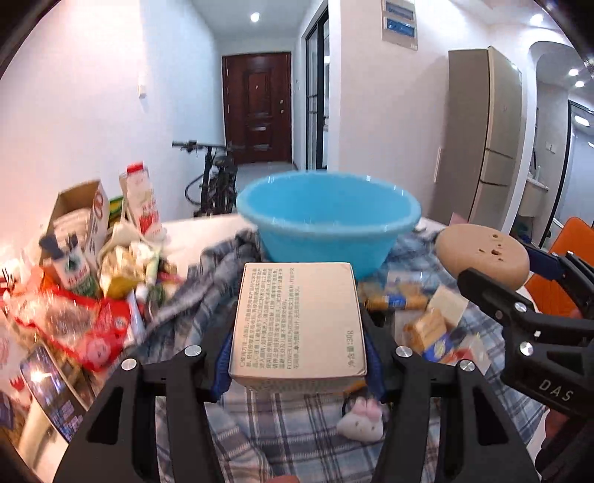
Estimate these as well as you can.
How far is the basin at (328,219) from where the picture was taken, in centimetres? 50.5 centimetres
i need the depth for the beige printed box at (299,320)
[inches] 3.6 inches
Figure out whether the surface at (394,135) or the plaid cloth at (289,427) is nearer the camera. The plaid cloth at (289,427)
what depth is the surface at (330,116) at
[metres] 1.552 metres
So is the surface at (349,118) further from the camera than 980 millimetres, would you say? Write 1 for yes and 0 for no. 1
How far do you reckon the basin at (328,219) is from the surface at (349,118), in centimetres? 124.4 centimetres
